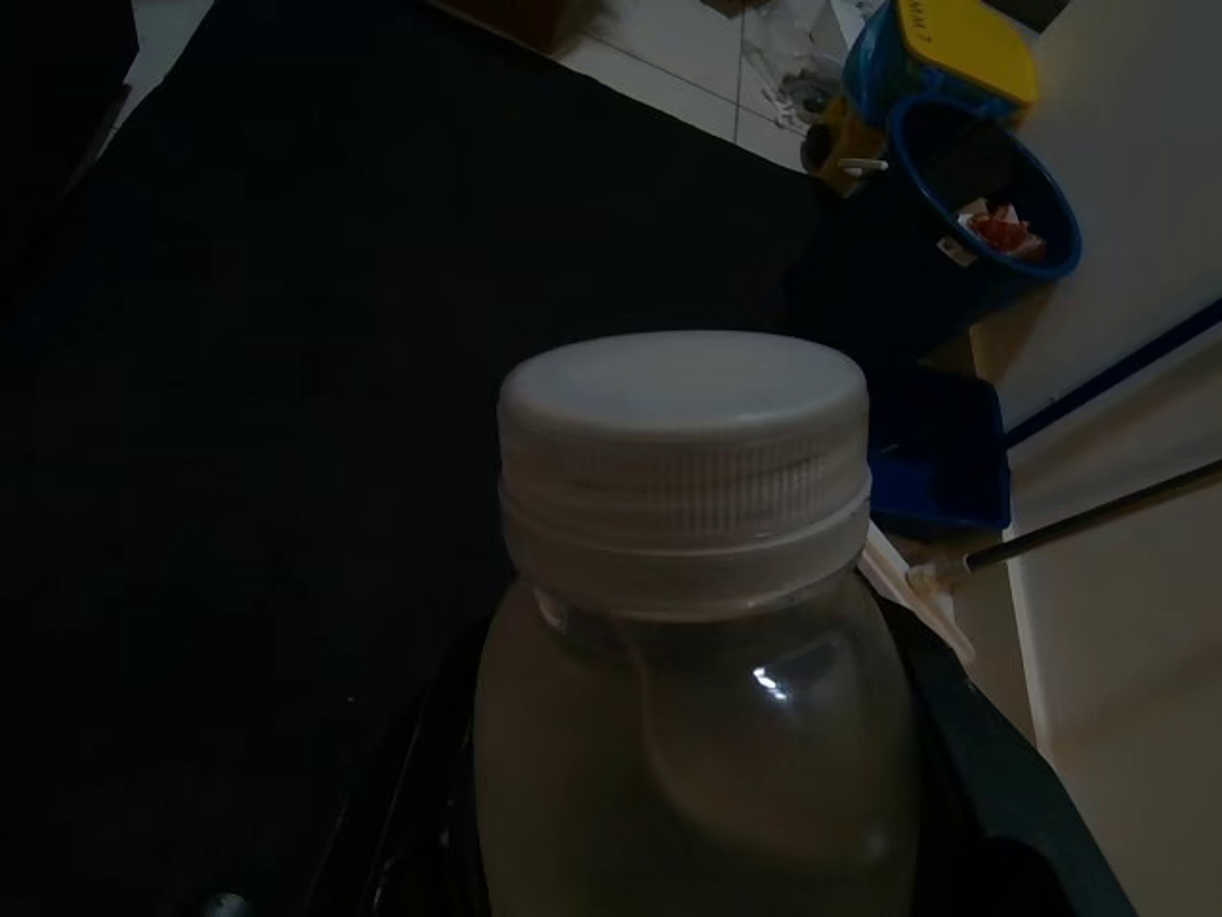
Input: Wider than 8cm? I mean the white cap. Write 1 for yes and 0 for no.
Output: 0
